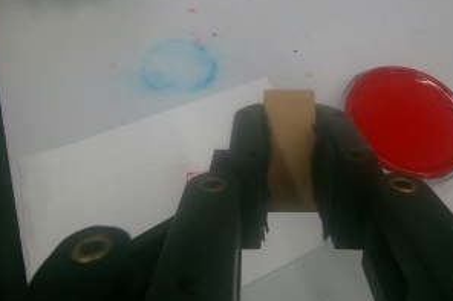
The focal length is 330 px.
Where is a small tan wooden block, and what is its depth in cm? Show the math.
Location: (290, 104)
Opposite edges: (289, 90), (290, 211)
Size in the image = sqrt((290 - 289)**2 + (211 - 90)**2) = 121 px
True size ~ 3.7 cm
Depth = focal length * true size / size in the image = 330 * 3.7 / 121 = 10.1 cm
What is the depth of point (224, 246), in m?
0.057
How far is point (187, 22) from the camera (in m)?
0.239
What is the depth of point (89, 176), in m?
0.178
